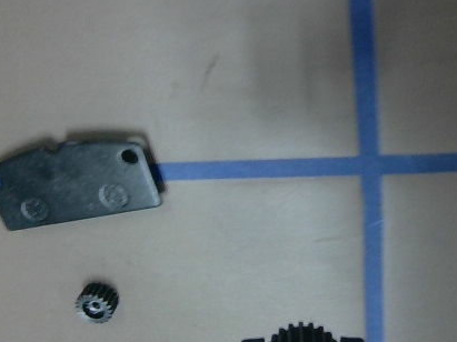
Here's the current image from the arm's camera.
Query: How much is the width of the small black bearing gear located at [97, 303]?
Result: about 0.021 m
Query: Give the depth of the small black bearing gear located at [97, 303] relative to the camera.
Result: about 0.294 m
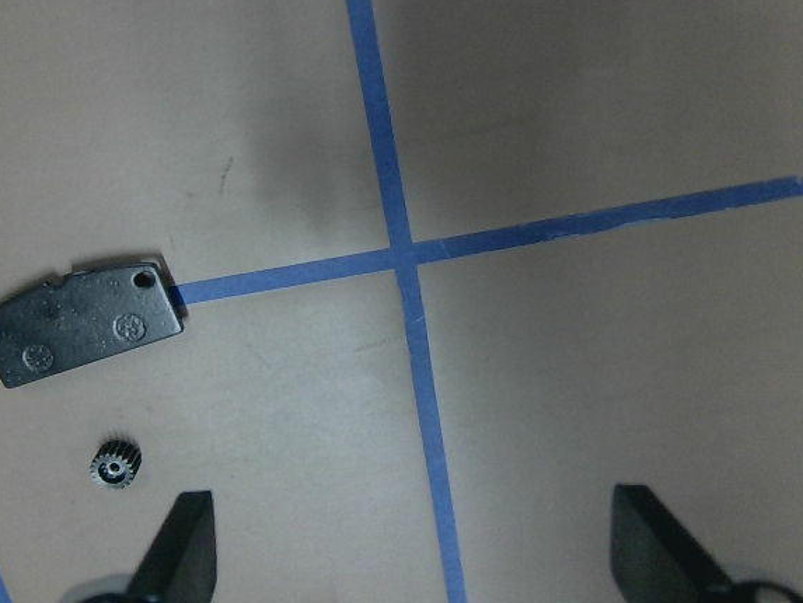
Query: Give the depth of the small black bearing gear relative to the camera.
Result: about 0.313 m
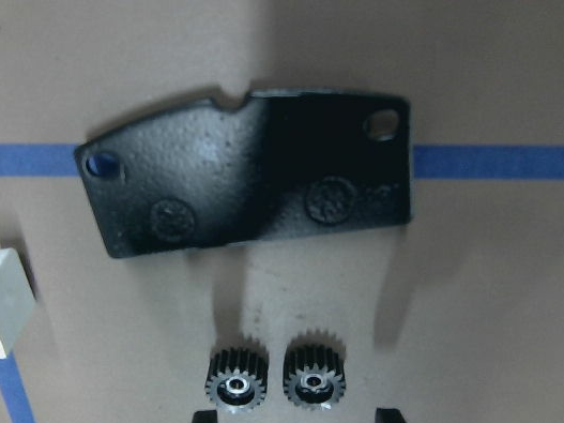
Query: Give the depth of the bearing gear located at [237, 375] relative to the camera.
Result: about 0.168 m
